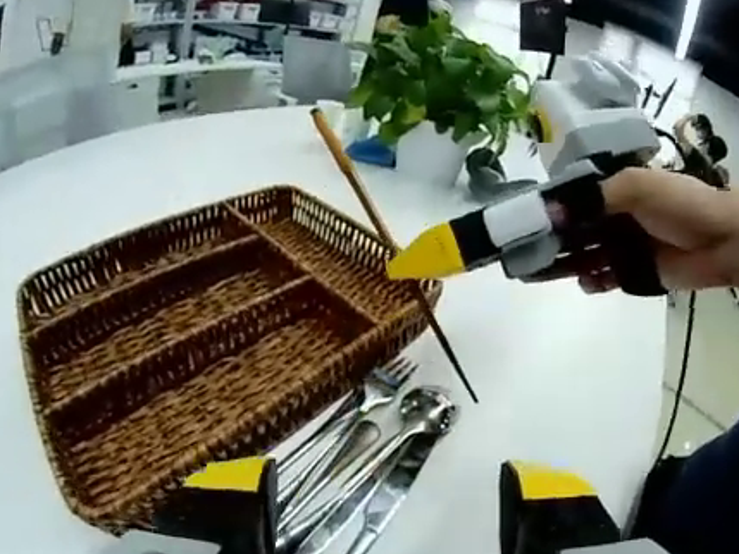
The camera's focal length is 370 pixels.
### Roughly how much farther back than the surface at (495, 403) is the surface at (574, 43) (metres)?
3.2 m

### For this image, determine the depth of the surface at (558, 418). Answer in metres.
0.3 m

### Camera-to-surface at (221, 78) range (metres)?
2.2 m

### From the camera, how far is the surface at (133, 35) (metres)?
2.5 m

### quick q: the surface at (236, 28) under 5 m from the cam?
Yes

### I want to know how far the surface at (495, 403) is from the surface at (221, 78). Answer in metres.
2.7 m

